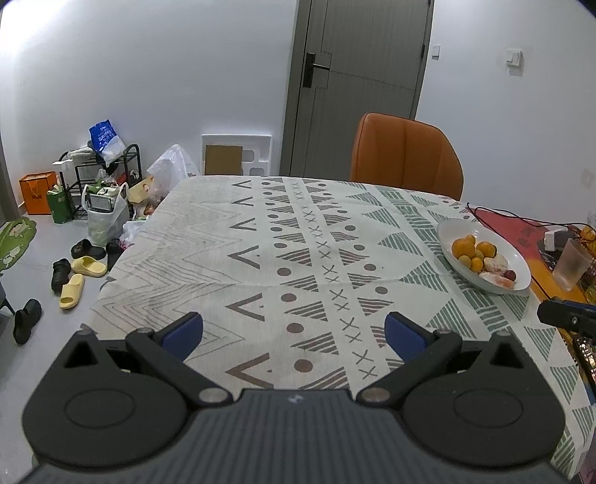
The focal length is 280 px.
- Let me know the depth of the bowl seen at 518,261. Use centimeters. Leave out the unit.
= 40.0
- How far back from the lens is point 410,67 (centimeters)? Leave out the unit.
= 144.8
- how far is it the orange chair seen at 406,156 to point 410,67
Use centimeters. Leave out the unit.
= 111.3
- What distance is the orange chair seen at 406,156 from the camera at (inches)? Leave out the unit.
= 35.1
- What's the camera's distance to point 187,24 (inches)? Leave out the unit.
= 46.6
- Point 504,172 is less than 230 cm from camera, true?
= Yes
